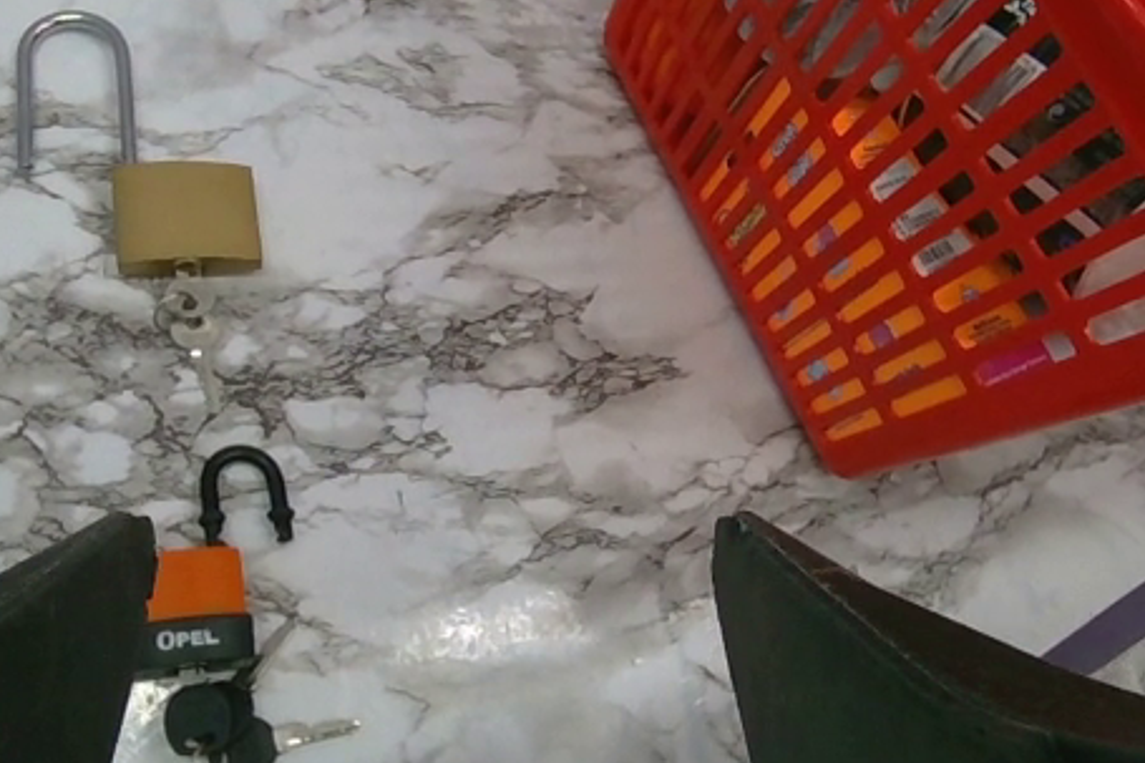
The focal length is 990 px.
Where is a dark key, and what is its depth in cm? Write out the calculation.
Location: (205, 716)
Edge pixels: (164, 718), (252, 718)
Apparent span = 252 - 164 = 88 px
True span ~ 3.0 cm
Distance from the camera = focal length * true span / apparent span = 990 * 3.0 / 88 = 33.8 cm
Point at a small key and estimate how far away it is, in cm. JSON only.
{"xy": [250, 759], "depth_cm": 34.7}
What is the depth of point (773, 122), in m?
0.396
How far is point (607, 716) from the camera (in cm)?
39.3
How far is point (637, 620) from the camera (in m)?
0.411
